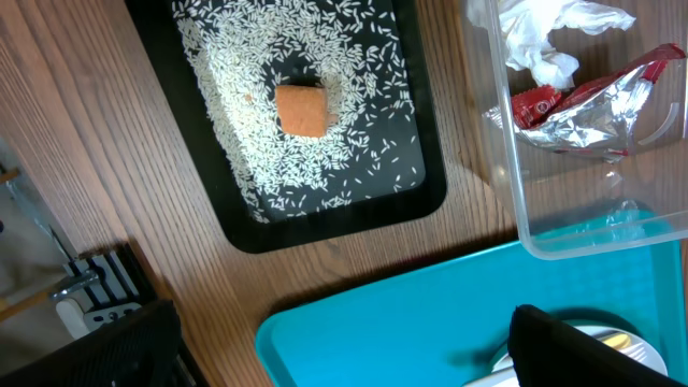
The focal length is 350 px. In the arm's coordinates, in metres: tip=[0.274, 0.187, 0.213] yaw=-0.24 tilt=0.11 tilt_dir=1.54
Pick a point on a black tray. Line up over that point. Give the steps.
Black tray: at (392, 209)
Going straight down, the gripper lands at: (350, 147)
Gap right in the image ≈ 0.038 m
Gap up in the image ≈ -0.051 m
Image right, in the arm's axes = (cos(yaw), sin(yaw)) = (cos(-0.24), sin(-0.24)) = (0.971, -0.238)
Image up, in the arm's axes = (-sin(yaw), cos(yaw)) = (0.238, 0.971)
Move = gap right × image right + gap up × image up = 0.038 × (0.971, -0.238) + (-0.051) × (0.238, 0.971) = (0.025, -0.059) m
Goal = tip + move = (0.274, 0.187) + (0.025, -0.059) = (0.299, 0.128) m
Distance to move = √(0.025² + (-0.059)²) = 0.064 m
Lined up before moving (within 0.02 m)? 0.064 ≥ 0.02, so no
